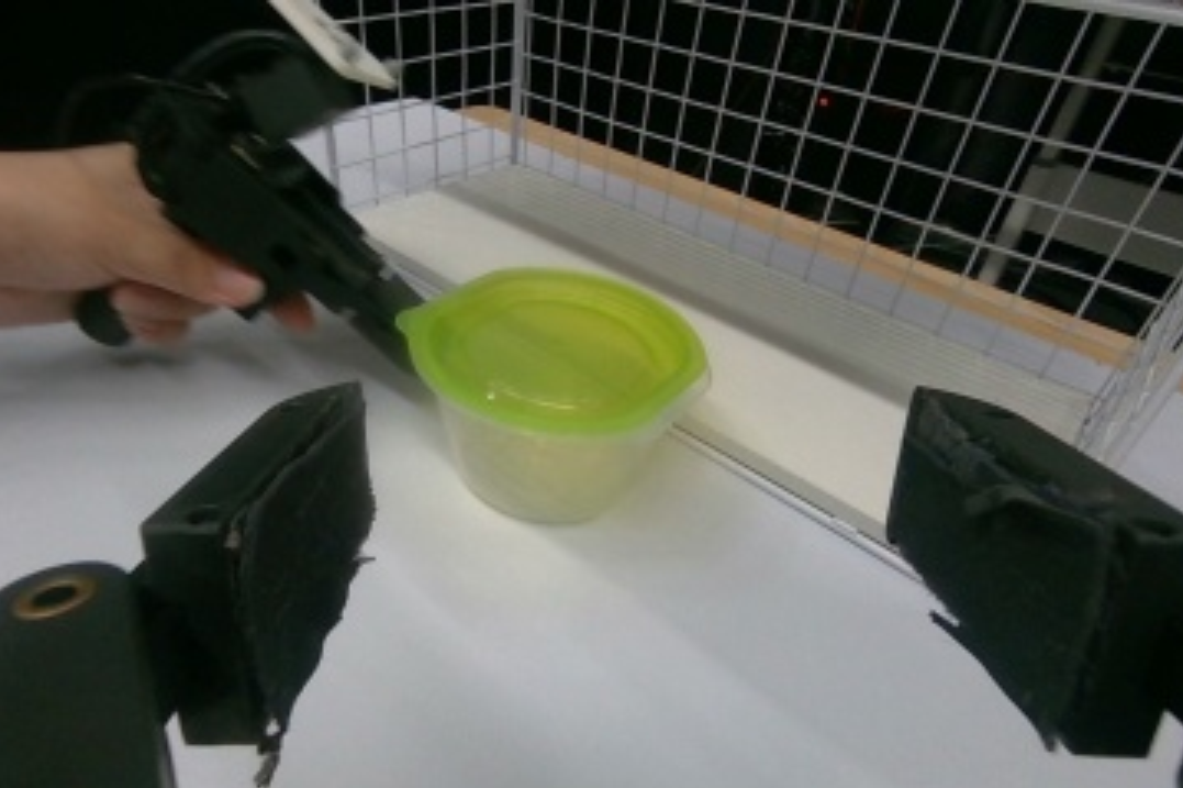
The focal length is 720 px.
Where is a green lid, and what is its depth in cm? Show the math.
Position in the image: (548, 347)
Edges: (411, 339), (707, 363)
Apparent span = sqrt((707 - 411)**2 + (363 - 339)**2) = 297 px
Physical span ~ 10.7 cm
Depth = focal length * physical span / apparent span = 720 * 10.7 / 297 = 25.9 cm
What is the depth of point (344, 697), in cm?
21.5
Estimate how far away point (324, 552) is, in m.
0.081
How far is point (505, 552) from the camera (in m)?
0.264
